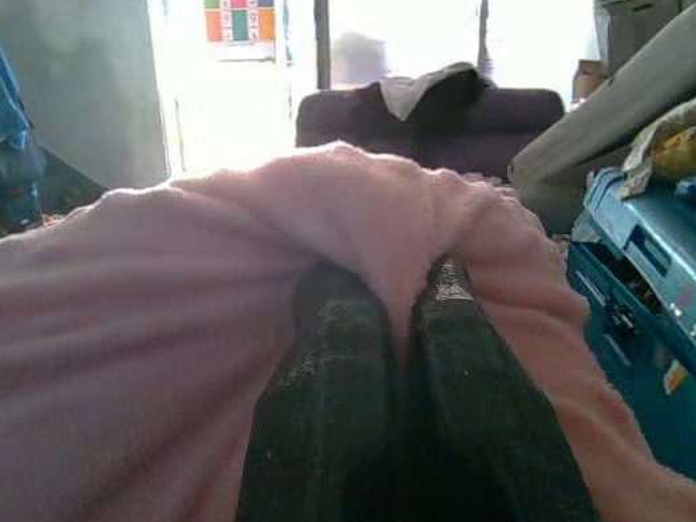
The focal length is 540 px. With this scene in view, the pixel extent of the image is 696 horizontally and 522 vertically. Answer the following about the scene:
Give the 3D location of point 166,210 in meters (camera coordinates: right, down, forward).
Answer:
(-0.038, -0.011, 0.112)

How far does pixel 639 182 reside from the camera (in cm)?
89.6

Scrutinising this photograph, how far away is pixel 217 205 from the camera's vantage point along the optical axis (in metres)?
0.109

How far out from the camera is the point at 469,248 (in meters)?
0.106

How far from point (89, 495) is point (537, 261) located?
9.5 cm

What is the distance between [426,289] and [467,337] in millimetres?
14

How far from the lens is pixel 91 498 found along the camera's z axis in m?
0.078

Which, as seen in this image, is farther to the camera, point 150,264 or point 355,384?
point 150,264

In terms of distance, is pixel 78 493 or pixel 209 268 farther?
pixel 209 268

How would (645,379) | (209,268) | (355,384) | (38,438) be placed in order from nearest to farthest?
(355,384)
(38,438)
(209,268)
(645,379)

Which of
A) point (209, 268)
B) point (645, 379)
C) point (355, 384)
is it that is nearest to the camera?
point (355, 384)

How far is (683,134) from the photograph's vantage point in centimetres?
87.2

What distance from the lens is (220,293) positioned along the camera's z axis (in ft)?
0.332

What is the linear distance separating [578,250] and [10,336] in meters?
1.099

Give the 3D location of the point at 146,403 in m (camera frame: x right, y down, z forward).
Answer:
(-0.033, 0.023, 0.088)

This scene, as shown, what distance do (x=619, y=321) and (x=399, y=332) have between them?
34.05 inches

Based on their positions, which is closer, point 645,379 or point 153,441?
point 153,441

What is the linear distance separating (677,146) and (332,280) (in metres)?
0.959

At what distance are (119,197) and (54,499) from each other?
65mm

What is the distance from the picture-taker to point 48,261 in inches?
4.45

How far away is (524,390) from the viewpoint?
6.4 cm

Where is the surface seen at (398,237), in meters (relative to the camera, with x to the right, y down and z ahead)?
(0.008, -0.004, 0.088)

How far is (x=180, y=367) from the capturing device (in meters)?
0.093
